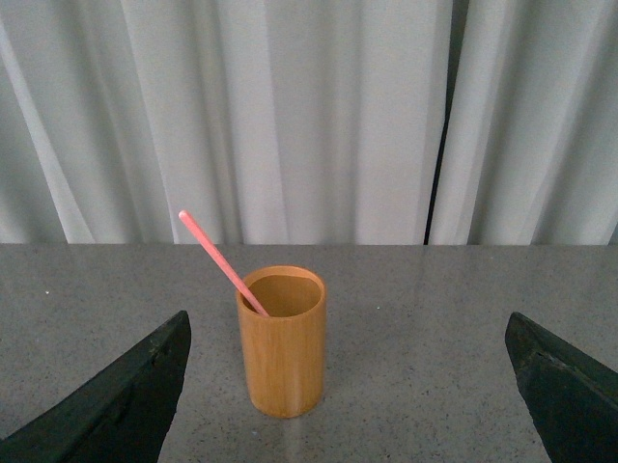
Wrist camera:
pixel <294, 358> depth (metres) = 0.33
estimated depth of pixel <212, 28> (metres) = 0.52
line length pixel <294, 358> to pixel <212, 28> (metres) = 0.45
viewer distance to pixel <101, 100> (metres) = 0.58
